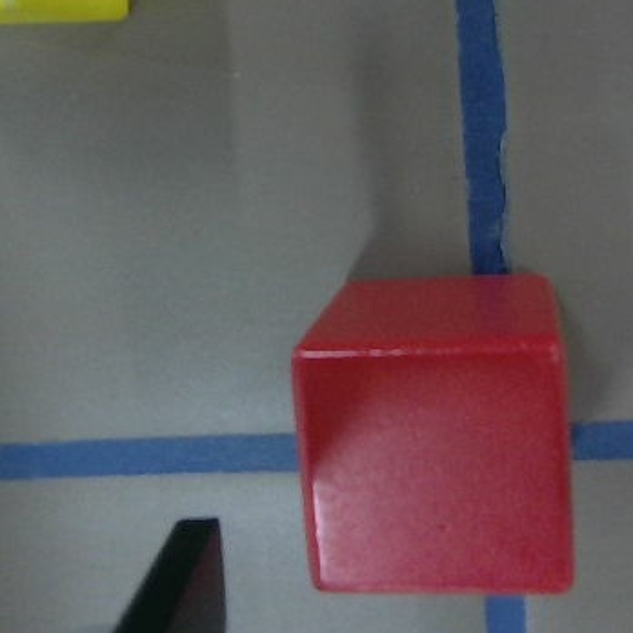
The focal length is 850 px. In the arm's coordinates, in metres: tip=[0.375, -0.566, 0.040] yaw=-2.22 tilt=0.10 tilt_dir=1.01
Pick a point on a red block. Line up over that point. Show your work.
Red block: pixel (430, 381)
Where the gripper would land: (473, 531)
Offset right in the image: about -0.007 m
Offset up in the image: about 0.031 m
Image right, in the arm's axes = (cos(yaw), sin(yaw)) = (cos(-2.22), sin(-2.22)) = (-0.605, -0.797)
Image up, in the arm's axes = (-sin(yaw), cos(yaw)) = (0.797, -0.605)
Move = offset right * image right + offset up * image up = -0.007 * (-0.605, -0.797) + 0.031 * (0.797, -0.605) = (0.029, -0.013) m
New position = tip + move = (0.375, -0.566) + (0.029, -0.013) = (0.404, -0.579) m
Distance to move = sqrt(0.029^2 + (-0.013)^2) = 0.032 m
Lined up already (within 0.02 m)? 0.032 >= 0.02, so no
